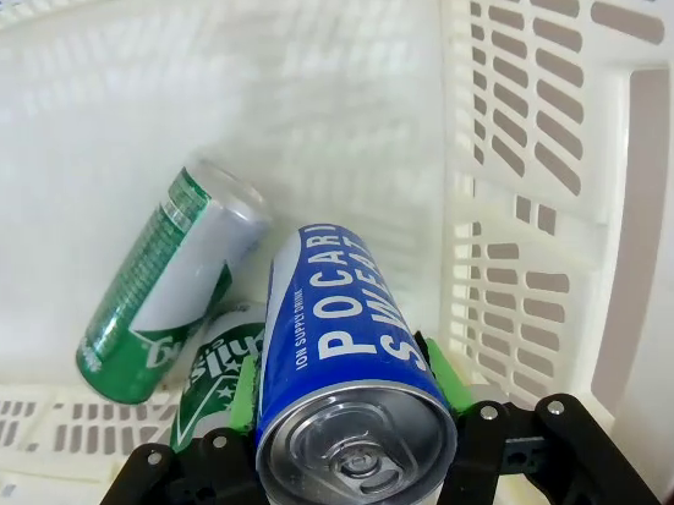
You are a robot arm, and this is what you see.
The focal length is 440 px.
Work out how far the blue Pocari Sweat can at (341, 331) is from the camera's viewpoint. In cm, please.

11.9 centimeters

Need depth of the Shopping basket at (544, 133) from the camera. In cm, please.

14.6 centimeters

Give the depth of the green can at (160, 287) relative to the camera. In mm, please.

196 millimeters

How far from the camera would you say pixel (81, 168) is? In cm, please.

22.1 centimeters

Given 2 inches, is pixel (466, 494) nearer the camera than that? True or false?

false

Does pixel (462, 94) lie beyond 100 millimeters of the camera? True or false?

true

